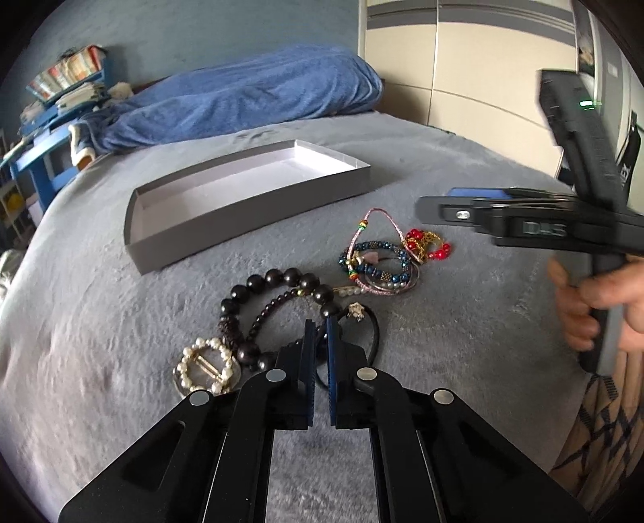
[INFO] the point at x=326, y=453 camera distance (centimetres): 10
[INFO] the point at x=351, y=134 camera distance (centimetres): 62
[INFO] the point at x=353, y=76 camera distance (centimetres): 84
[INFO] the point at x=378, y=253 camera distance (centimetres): 22
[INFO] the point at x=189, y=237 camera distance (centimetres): 20
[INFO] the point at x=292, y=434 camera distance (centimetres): 11
